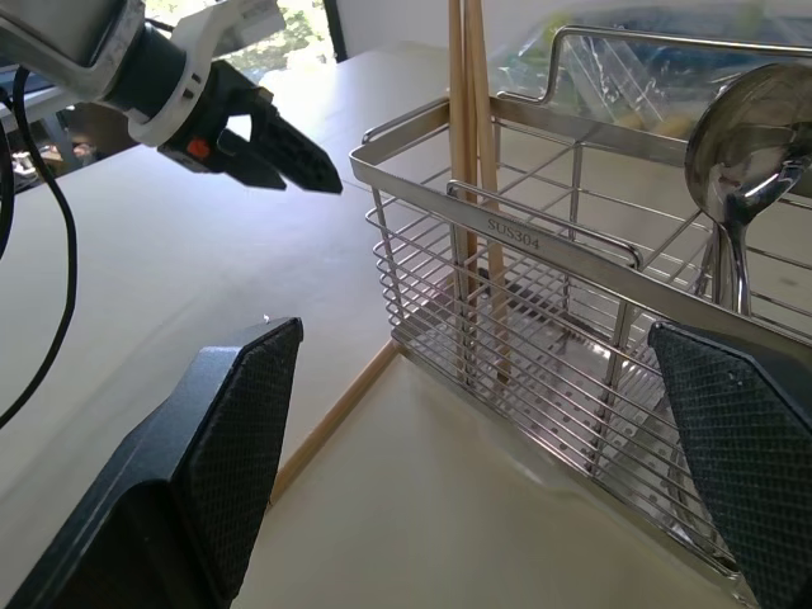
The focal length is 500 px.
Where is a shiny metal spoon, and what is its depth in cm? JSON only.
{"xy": [749, 155], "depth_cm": 16.4}
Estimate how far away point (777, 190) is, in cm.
16.5
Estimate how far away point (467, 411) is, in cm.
29.9
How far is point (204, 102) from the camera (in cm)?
28.4
